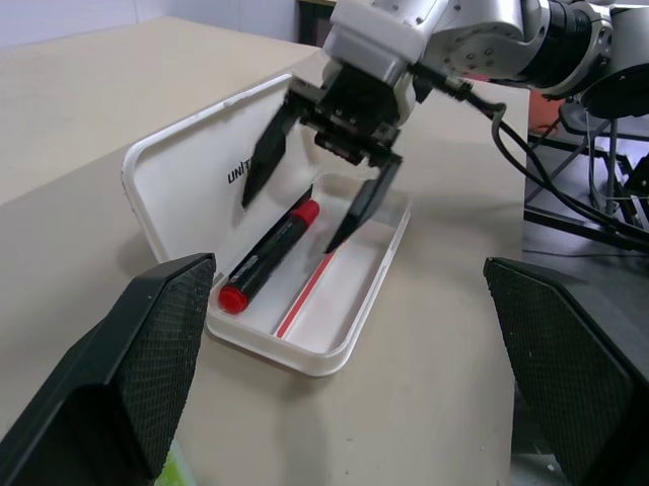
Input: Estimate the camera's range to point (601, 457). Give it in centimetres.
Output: 6.2 cm.
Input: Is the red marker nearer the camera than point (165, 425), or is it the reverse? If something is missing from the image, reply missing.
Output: Point (165, 425).
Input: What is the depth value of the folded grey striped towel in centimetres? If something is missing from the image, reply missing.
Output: missing
